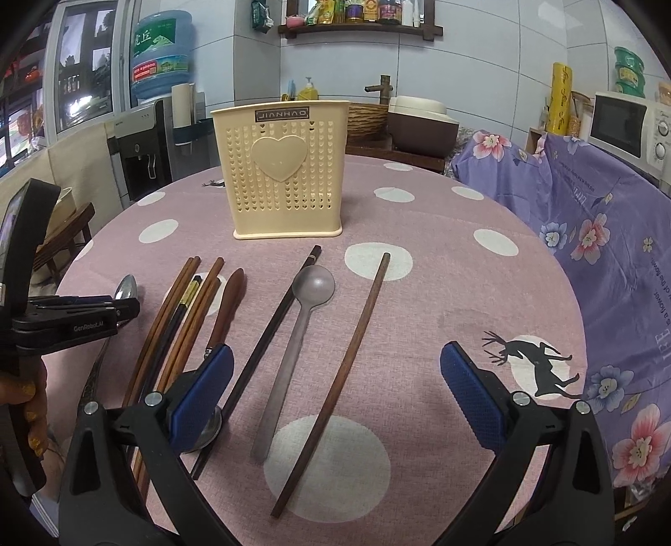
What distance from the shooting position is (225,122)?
206 mm

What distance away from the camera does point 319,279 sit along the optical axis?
21.6cm

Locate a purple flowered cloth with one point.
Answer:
(608, 261)

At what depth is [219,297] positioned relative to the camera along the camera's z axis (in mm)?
215

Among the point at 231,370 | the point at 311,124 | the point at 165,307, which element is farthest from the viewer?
the point at 311,124

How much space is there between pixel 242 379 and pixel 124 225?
391 millimetres

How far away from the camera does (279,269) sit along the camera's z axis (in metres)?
0.25

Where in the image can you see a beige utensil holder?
(285,168)

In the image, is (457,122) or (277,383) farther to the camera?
(457,122)

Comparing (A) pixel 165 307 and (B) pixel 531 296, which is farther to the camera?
(B) pixel 531 296

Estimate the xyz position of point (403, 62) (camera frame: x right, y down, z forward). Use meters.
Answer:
(0.307, -0.946, 0.859)

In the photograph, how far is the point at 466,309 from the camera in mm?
208

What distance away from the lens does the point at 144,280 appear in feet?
0.75

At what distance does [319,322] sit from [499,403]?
150 mm

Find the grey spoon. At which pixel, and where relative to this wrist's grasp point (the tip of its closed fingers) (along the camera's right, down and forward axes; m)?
(302, 319), offset (-0.027, 0.000, 0.064)

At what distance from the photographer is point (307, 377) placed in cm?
15.9

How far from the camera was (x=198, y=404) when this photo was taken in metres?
0.07

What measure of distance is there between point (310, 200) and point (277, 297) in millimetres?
115

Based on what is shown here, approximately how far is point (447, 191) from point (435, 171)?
13.28 inches

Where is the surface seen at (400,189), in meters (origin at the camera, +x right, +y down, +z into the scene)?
(0.116, -0.146, 0.438)
